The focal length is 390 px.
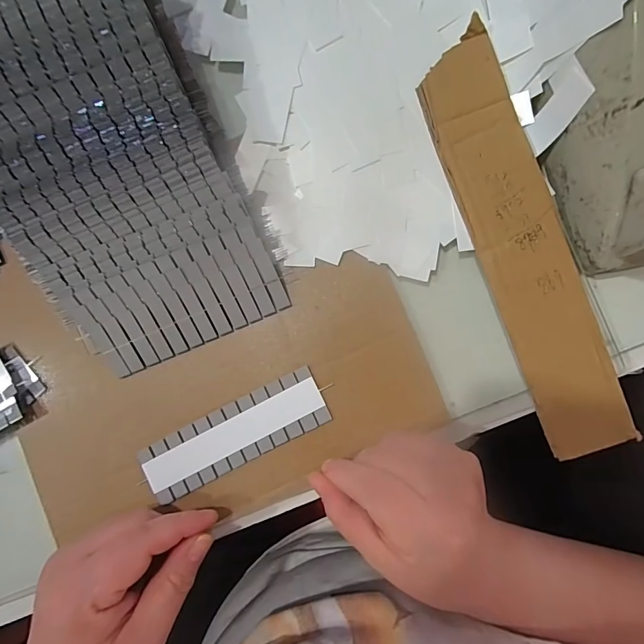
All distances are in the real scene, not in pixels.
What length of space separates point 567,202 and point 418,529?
222 millimetres

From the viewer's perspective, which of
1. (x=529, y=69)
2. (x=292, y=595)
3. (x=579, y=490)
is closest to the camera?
(x=529, y=69)

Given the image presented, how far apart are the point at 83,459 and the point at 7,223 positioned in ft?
0.514

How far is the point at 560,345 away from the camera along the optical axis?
0.816ft

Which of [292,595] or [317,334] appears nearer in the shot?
[317,334]

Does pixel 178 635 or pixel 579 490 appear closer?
pixel 579 490

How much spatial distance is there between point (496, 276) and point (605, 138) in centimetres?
9.3

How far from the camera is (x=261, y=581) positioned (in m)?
0.374

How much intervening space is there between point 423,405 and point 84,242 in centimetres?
23.5

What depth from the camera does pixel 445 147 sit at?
25.9 centimetres

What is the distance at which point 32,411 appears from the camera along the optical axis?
0.263m

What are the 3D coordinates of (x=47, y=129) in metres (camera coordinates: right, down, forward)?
(-0.153, -0.107, 0.218)

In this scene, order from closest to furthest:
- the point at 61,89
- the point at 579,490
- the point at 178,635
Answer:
1. the point at 61,89
2. the point at 579,490
3. the point at 178,635

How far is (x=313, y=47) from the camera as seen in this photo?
0.267 metres

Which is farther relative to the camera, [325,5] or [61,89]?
[325,5]

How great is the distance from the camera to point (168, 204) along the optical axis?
0.232 m

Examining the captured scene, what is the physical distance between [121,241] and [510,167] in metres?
0.248

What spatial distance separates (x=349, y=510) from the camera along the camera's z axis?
0.222m

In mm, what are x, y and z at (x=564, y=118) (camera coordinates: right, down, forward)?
(148, -124, 239)

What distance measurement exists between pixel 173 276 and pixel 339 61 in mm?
182

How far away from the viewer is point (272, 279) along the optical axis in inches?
10.12

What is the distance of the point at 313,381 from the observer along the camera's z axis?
260 millimetres

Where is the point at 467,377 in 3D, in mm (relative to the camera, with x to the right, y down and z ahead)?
(100, 38, 268)
